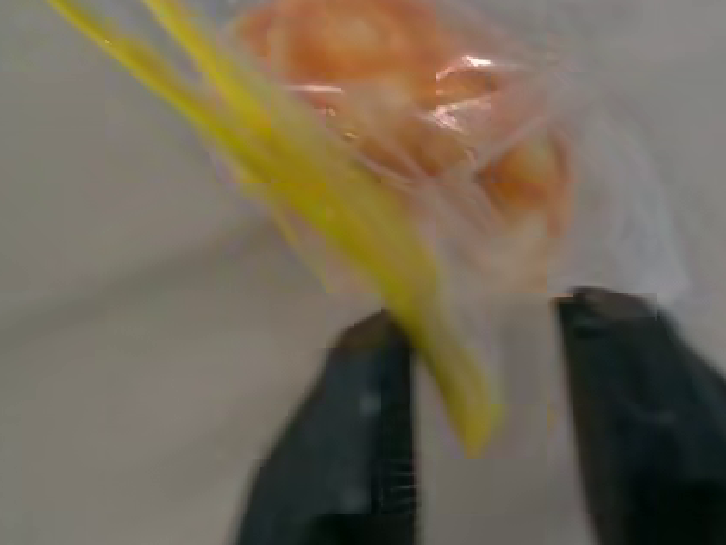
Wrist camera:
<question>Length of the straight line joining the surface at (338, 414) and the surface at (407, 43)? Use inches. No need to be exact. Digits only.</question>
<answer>3</answer>
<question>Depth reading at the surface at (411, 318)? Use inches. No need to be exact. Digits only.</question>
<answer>3</answer>
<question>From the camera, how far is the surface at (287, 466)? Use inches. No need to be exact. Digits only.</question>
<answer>3</answer>
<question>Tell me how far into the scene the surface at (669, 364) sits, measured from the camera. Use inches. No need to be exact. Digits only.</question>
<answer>3</answer>
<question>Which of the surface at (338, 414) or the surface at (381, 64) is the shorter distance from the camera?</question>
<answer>surface at (338, 414)</answer>
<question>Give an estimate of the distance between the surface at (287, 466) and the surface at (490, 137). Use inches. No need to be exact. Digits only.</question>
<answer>3</answer>
